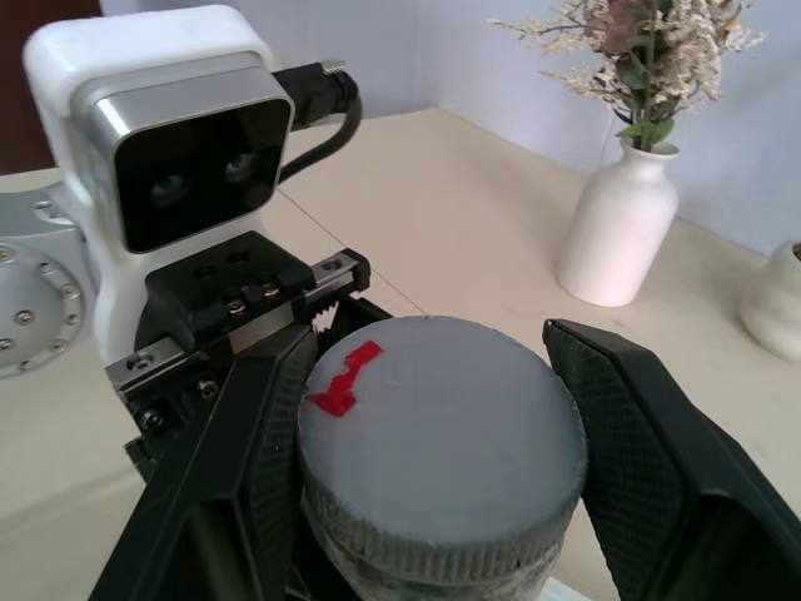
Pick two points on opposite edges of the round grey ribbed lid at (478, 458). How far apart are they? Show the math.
Actual span: about 4.4 cm
Opposite edges: (302, 458), (587, 458)
Apparent span = 587 - 302 = 285 px
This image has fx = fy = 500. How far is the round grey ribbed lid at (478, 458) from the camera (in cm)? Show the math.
Depth = focal length * actual span / apparent span = 500 * 4.4 / 285 = 7.7 cm
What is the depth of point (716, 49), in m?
0.290
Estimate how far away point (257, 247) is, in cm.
14.5
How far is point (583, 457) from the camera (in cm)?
7.7
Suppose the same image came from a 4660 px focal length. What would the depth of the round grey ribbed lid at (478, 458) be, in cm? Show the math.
Depth = focal length * actual span / apparent span = 4660 * 4.4 / 285 = 71.9 cm
